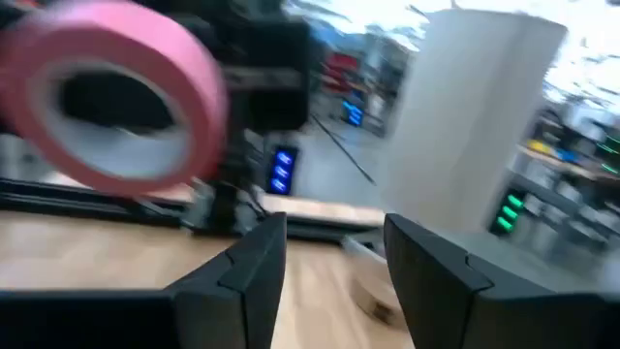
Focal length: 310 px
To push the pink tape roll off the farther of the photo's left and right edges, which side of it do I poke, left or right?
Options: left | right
left
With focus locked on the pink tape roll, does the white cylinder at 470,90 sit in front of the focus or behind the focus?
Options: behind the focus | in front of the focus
behind the focus
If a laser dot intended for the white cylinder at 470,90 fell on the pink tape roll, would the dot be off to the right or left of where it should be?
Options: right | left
left
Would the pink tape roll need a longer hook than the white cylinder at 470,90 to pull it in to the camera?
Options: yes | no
no
